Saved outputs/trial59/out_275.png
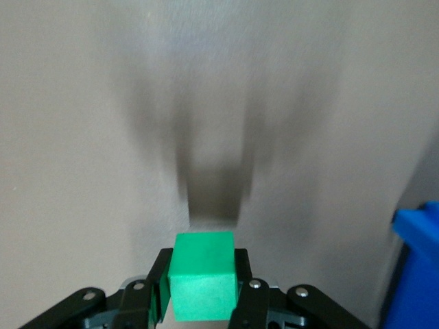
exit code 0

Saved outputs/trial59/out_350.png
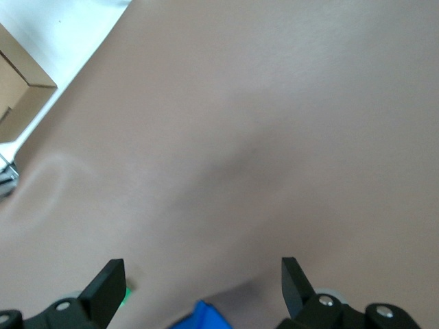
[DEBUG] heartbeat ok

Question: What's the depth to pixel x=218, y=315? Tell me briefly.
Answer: Approximately 56.5 cm.

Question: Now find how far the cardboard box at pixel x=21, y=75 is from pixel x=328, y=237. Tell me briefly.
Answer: My estimate is 58.7 cm.

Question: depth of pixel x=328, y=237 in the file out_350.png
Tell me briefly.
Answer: About 47.9 cm from the camera.

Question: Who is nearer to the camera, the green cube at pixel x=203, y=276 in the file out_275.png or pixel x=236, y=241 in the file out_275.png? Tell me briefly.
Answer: The green cube at pixel x=203, y=276 in the file out_275.png is closer to the camera.

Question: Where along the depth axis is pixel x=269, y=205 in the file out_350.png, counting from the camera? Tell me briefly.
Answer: Looks like 48.3 cm.

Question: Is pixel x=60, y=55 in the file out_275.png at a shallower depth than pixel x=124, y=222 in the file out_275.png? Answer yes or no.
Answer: Yes

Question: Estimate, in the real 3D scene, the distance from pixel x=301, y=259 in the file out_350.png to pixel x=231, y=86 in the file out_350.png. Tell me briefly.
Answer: Roughly 34.2 cm.

